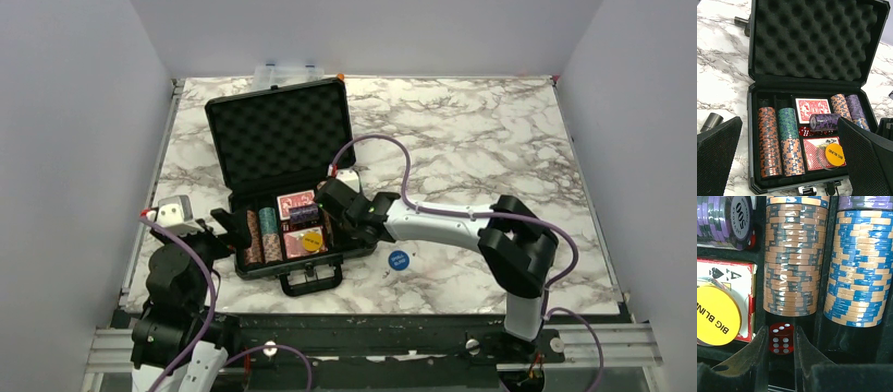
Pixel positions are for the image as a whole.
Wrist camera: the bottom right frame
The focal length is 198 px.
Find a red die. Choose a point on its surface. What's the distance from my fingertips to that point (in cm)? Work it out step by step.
Where the fingertips would meet: pixel (784, 331), depth ≈ 14.9 cm
Red die: pixel (781, 339), depth ≈ 14.1 cm
Ahead = object depth - fingertip depth = 14.1 - 14.9 = -0.8 cm
Right of the fingertips ≈ -0.2 cm
Down from the fingertips ≈ 0.5 cm
Straight-line distance = sqrt(ahead^2 + right^2 + down^2) = sqrt((-0.8)^2 + (-0.2)^2 + 0.5^2) = 1.0 cm
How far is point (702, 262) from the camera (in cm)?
15.3
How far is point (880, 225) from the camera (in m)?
0.104
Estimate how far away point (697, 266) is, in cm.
15.5
